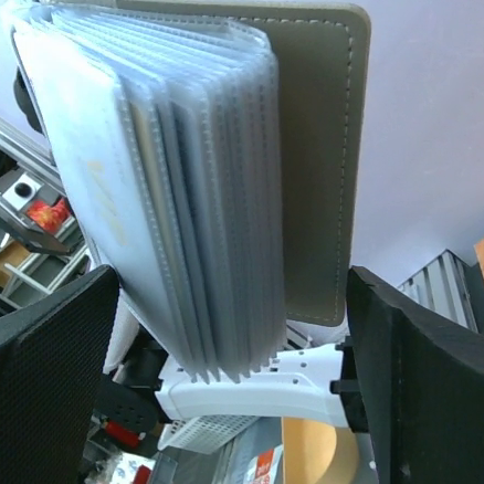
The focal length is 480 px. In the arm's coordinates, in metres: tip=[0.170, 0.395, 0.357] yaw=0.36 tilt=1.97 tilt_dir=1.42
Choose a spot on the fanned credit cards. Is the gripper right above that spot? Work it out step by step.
Fanned credit cards: pixel (108, 175)
Spot straight below the gripper: (282, 318)
Gap right in the picture ≈ 0.010 m, ignoring height (the point only appears left of the landing spot because of the viewpoint)
Gap up in the picture ≈ -0.030 m, ignoring height (the point only appears above the landing spot because of the viewpoint)
Picture right, in the arm's axes = (cos(yaw), sin(yaw)) = (cos(0.36), sin(0.36)) = (0.936, 0.352)
Picture up, in the arm's axes = (-sin(yaw), cos(yaw)) = (-0.352, 0.936)
Move = gap right × picture right + gap up × picture up = 0.010 × (0.936, 0.352) + (-0.030) × (-0.352, 0.936) = (0.020, -0.025) m
Target = tip + move = (0.170, 0.395) + (0.020, -0.025) = (0.190, 0.370) m
Length of the move = √(0.020² + (-0.025)²) = 0.032 m
Lined up (within 0.02 m)? 0.032 ≥ 0.02, so no
